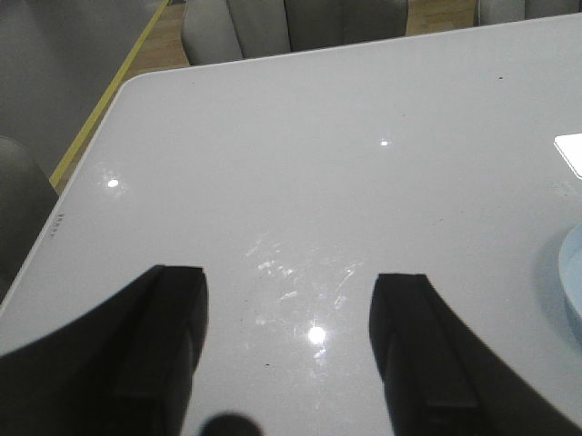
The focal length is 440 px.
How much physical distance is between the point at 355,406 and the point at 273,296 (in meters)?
0.13

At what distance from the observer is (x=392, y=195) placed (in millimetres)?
509

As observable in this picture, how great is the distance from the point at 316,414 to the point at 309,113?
1.419ft

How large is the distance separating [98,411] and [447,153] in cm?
53.2

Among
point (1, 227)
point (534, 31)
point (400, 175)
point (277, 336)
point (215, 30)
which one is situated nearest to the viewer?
point (277, 336)

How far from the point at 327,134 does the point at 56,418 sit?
573mm

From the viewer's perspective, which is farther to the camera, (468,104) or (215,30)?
(215,30)

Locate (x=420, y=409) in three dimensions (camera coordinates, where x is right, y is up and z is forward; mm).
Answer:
(21, -35, 74)

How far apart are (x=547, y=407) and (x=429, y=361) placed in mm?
19

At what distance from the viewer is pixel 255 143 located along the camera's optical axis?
62.7cm

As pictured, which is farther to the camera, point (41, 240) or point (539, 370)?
point (41, 240)

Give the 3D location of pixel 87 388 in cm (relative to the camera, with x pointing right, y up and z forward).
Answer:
(-3.2, -3.0, 7.0)

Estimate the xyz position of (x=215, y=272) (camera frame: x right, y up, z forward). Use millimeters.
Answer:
(-79, -78, 465)

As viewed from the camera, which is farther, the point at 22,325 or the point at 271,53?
the point at 271,53

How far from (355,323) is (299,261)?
0.09m

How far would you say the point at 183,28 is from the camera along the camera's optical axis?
93.6 centimetres

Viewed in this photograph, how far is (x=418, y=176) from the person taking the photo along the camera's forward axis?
0.53m

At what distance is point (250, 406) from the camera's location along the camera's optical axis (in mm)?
358

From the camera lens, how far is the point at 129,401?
0.07 metres

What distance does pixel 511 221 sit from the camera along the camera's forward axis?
456 mm

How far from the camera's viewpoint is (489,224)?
0.46 m

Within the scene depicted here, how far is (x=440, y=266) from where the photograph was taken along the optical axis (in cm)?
42.8

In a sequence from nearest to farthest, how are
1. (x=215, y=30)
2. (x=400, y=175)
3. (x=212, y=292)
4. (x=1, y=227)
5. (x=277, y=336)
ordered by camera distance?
(x=277, y=336)
(x=212, y=292)
(x=400, y=175)
(x=1, y=227)
(x=215, y=30)
